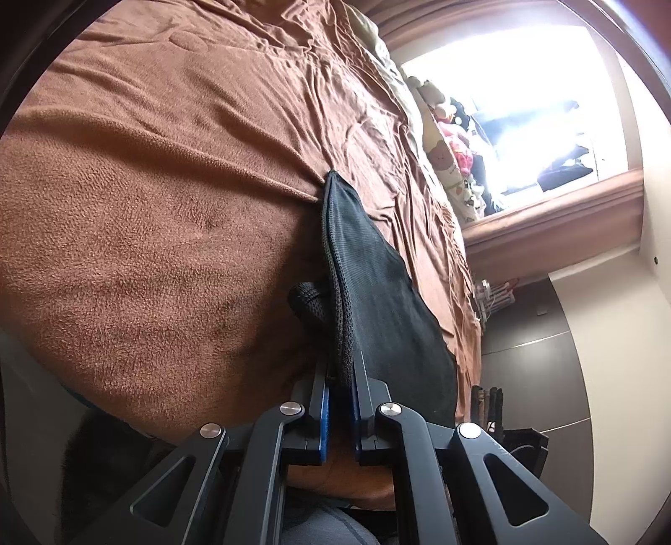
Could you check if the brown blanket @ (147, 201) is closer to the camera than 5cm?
No
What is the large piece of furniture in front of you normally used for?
Sleeping or resting
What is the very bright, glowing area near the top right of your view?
It is a window with strong daylight coming through it.
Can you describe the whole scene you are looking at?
You are in a bright room, with your gripper's two black fingers holding a piece of dark cloth over a bed covered in wrinkled, fuzzy brown fabric. Beyond the bed, a bright window lights a pile of soft items, with a grey tiled floor and a pale wall to the right.
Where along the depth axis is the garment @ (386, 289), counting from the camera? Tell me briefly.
The camera depth at the garment @ (386, 289) is 32.6cm.
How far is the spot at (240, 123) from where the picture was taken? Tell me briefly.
The depth of the spot at (240, 123) is 18.5cm.
